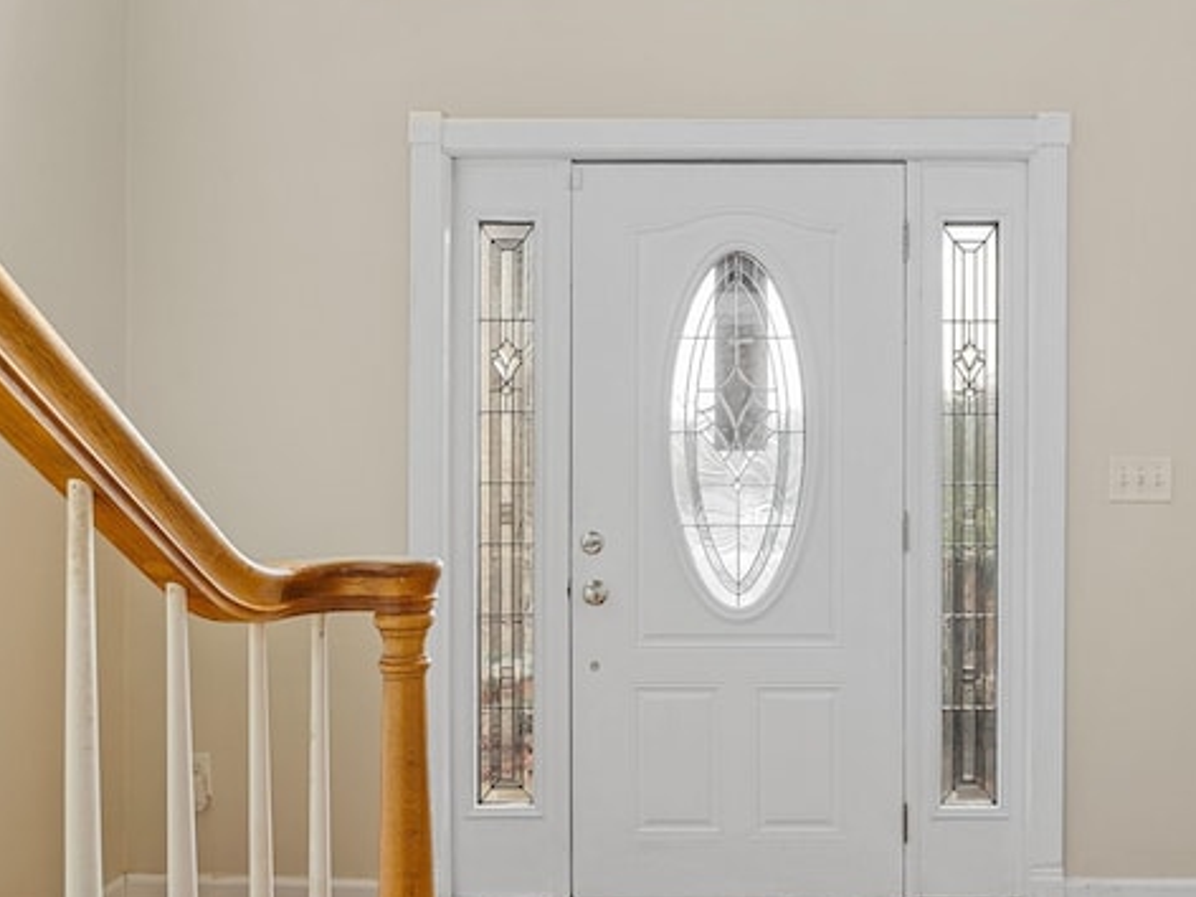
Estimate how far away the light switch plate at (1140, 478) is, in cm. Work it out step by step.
Endpoints: (1107, 478), (1173, 478)
Physical size: about 17.6 cm
Size in pixels = 1173 - 1107 = 66 px
Focal length: about 1340 px
Distance from the camera = focal length * physical size / size in pixels = 1340 * 17.6 / 66 = 357.3 cm
